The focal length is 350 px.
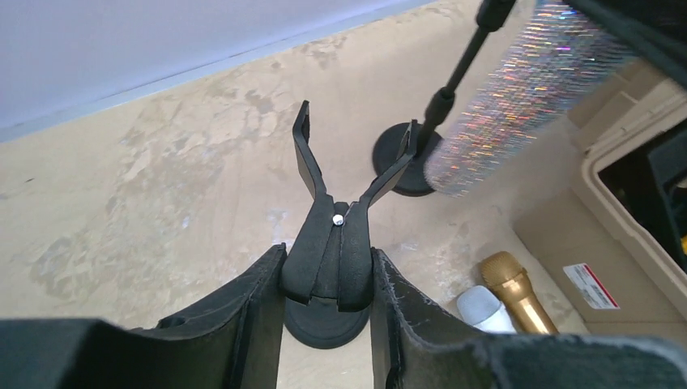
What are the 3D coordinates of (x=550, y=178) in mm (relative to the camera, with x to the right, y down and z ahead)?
(292, -27, 500)

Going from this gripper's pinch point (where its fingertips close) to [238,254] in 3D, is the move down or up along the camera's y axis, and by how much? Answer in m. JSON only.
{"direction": "down", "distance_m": 0.045}

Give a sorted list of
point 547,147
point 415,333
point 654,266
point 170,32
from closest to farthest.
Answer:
point 415,333 → point 654,266 → point 170,32 → point 547,147

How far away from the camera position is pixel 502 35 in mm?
594

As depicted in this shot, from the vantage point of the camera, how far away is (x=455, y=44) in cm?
57.8

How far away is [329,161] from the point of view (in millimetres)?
482

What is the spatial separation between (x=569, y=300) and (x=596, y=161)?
20.6cm

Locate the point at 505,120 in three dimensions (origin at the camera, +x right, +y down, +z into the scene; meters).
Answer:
(0.055, -0.027, 0.122)

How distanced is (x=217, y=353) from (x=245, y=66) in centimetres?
53.7

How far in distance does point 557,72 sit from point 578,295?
15.41 inches

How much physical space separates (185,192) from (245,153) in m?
0.09

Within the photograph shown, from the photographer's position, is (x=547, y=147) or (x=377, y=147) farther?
(x=547, y=147)

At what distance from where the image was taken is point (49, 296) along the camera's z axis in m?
0.39

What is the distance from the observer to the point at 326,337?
0.39 metres

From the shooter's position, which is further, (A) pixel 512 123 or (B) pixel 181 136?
(B) pixel 181 136

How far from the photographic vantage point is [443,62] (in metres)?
0.56

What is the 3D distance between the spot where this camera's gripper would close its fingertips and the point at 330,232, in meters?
0.02

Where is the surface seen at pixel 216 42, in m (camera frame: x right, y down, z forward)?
(-0.199, -0.233, 0.519)

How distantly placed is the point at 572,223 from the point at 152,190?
493mm

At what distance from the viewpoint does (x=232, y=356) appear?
6.9 centimetres

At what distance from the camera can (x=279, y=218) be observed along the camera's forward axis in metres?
0.45

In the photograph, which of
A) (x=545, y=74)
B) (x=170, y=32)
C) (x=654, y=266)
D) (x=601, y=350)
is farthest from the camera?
(x=170, y=32)

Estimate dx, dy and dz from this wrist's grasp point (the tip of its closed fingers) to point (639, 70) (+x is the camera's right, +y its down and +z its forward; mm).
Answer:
(204, -109, 84)

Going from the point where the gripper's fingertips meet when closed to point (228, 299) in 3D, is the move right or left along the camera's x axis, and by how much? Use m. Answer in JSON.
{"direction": "left", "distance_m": 0.022}

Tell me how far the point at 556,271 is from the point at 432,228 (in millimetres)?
157

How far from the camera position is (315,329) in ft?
1.30
